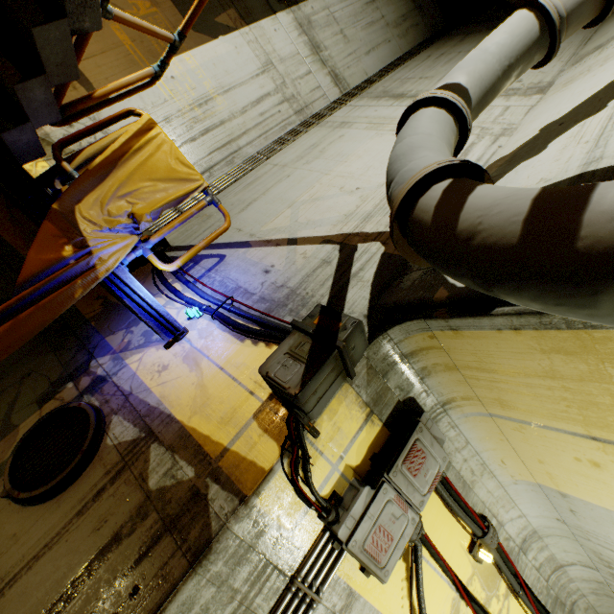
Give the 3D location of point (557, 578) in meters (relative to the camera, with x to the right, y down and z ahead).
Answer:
(3.10, 3.36, 3.79)

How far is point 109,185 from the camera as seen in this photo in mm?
3170

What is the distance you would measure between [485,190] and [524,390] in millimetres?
1617

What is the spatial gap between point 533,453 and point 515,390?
2.97 ft

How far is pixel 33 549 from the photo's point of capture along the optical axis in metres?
2.19

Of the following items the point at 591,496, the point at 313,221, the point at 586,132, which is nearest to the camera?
the point at 591,496

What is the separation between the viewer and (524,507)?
338cm

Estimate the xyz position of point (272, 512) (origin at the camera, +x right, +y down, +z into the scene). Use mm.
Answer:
(-239, 1444, 2154)

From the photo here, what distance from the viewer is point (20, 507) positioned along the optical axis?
242cm

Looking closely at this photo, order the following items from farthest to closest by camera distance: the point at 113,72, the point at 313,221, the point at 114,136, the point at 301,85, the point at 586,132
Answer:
the point at 301,85
the point at 113,72
the point at 313,221
the point at 114,136
the point at 586,132

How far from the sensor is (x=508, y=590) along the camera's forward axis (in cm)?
337

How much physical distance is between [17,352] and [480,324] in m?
4.98

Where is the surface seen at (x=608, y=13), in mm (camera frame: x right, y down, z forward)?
(2724, -2646, 2771)

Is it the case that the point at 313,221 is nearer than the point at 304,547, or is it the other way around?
the point at 304,547

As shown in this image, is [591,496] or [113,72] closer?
[591,496]

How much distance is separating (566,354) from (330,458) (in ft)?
5.68

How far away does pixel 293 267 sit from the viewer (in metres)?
3.60

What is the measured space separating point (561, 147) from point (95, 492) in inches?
203

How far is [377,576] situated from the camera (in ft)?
7.66

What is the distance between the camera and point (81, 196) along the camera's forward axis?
2986 mm

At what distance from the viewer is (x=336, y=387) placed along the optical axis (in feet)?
8.06

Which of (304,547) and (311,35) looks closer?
(304,547)

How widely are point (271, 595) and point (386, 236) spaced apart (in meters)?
3.38
